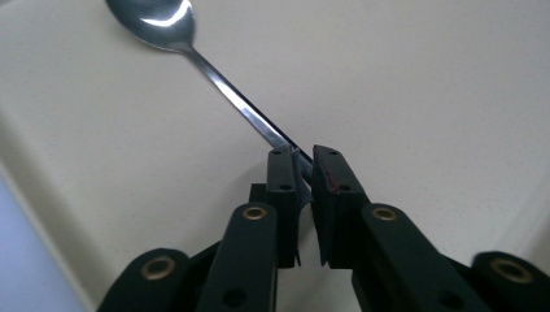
Which sits further from the lens, pixel column 155, row 187 or the spoon seen at column 214, row 72? Use a full sentence.
=> Comparing the spoon seen at column 214, row 72 with pixel column 155, row 187, the object at greater depth is the spoon seen at column 214, row 72.
From where the camera is, is pixel column 444, row 243 the more distant one compared to pixel column 262, row 191? Reply YES or NO.
=> YES
How far do you reckon the spoon seen at column 214, row 72 is from pixel column 155, row 187 in centimetres? Use a full sentence.
=> From the spoon seen at column 214, row 72 to pixel column 155, row 187 it is 6.2 cm.
Range to pixel column 66, row 235 in centimetres? Use a full sentence.
=> Seen from the camera, pixel column 66, row 235 lies at a depth of 10.6 cm.
Which one is farther, camera-wise: pixel column 119, row 185 or pixel column 222, row 22? Use a full sentence.
=> Of the two, pixel column 119, row 185 and pixel column 222, row 22, the farther is pixel column 222, row 22.
Is distance camera to pixel column 531, row 154 smaller than 20 cm? Reply YES or NO.
=> YES
Estimate the real-world distance between pixel column 119, row 185 and pixel column 531, row 154. (Unit: centimetres) Use a full sentence.
=> Measured in 3D, the distance from pixel column 119, row 185 to pixel column 531, row 154 is 18.5 cm.
Quick check: how far is pixel column 66, row 235 from pixel column 444, row 243 in centimetres? Reply in plain English.
=> Straight-line distance, pixel column 66, row 235 to pixel column 444, row 243: 14.6 cm.
